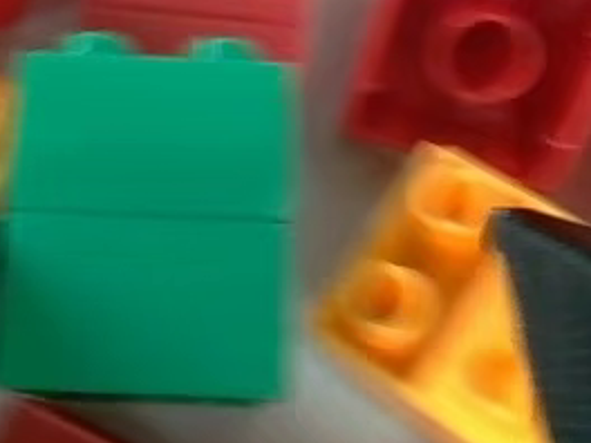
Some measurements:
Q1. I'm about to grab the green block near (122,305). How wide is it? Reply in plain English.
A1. The real width of the green block near (122,305) is roughly 19 millimeters.

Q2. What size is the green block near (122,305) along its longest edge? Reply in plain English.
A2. The longest visible dimension of the green block near (122,305) is 31 millimeters.

